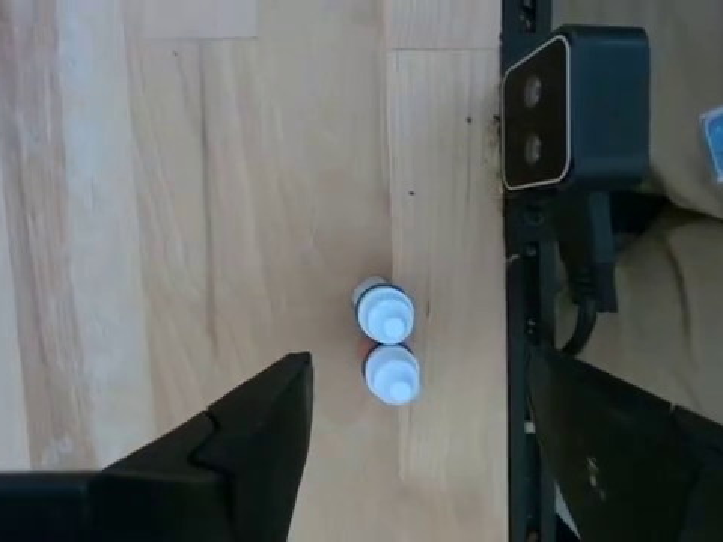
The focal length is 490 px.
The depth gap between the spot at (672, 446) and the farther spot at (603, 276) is 90 millimeters.
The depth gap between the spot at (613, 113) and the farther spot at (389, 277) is 53 millimeters.
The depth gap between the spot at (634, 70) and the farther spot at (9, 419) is 48 millimeters.
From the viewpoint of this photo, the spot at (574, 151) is 135 millimeters away.
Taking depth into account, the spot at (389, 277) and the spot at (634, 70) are 103 millimeters apart.
